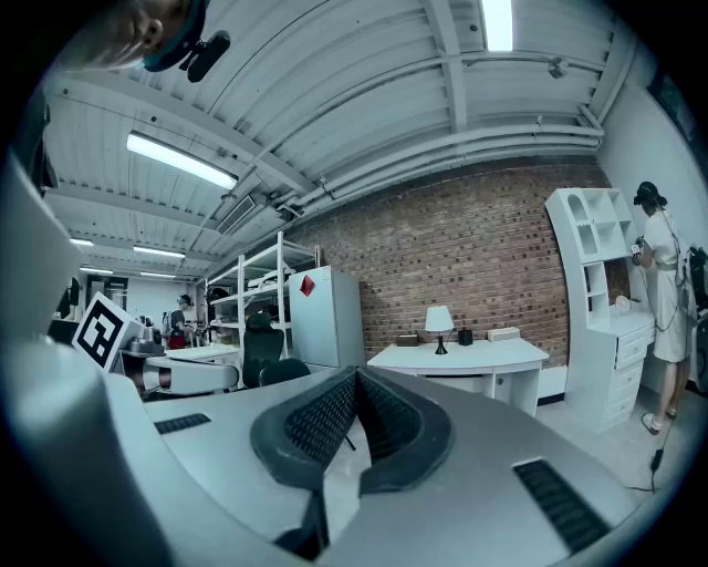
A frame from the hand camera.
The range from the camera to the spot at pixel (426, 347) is 138 centimetres.
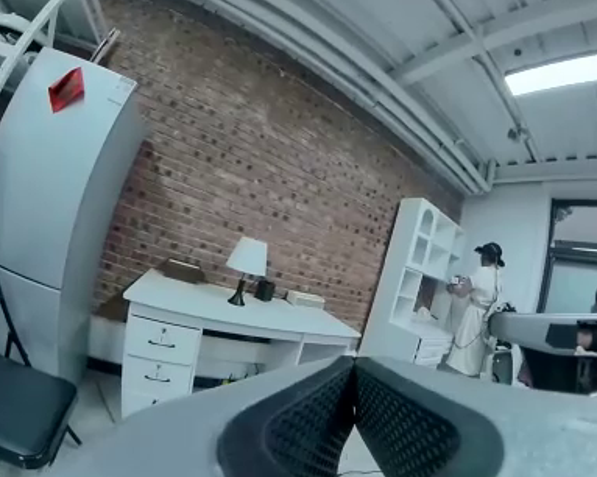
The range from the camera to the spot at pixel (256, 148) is 162 centimetres.
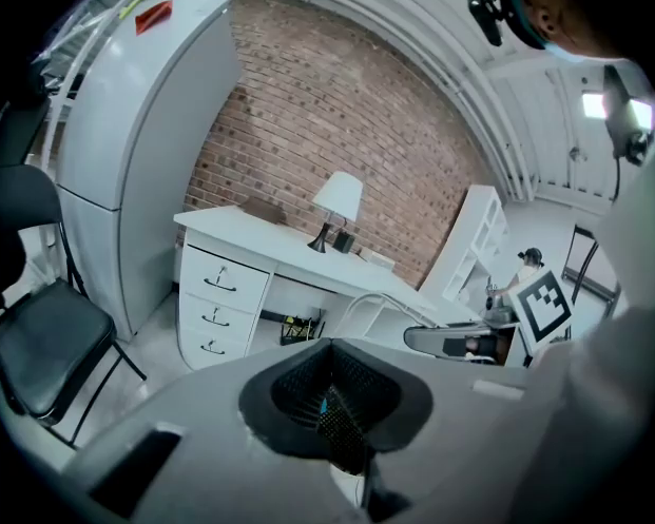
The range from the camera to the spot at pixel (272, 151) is 82 centimetres.
